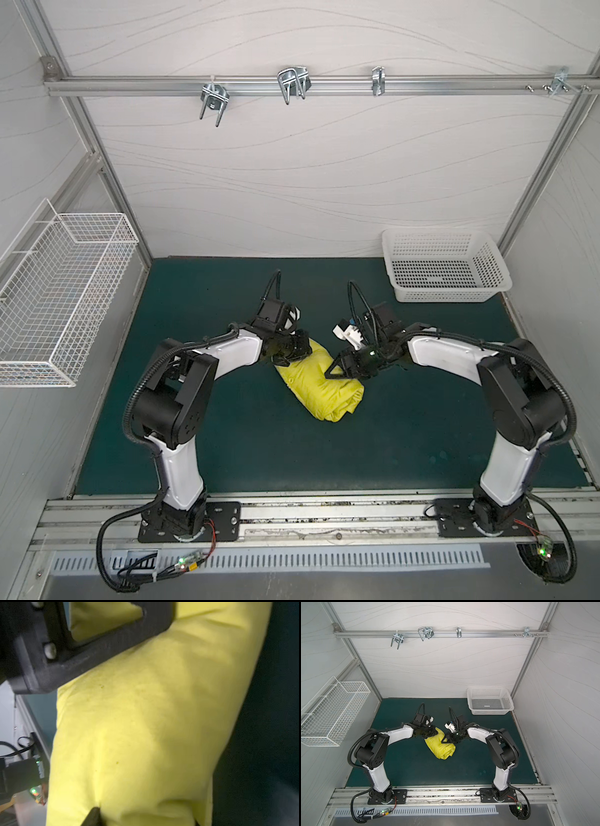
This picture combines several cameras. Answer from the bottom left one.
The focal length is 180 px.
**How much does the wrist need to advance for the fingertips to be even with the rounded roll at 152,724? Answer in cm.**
1.0 cm

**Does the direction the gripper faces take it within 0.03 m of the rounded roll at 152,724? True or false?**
false

